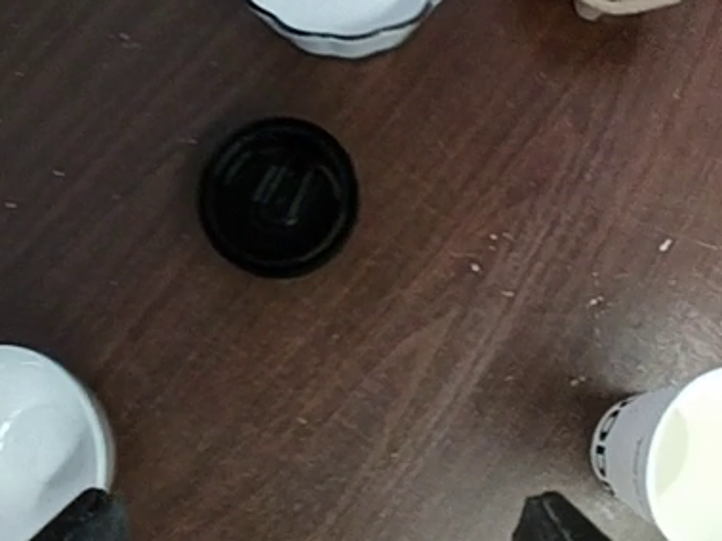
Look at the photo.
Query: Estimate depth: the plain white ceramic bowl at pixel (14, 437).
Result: 33.5 cm.
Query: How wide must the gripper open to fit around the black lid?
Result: 8.8 cm.
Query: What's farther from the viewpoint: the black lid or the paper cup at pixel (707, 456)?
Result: The black lid.
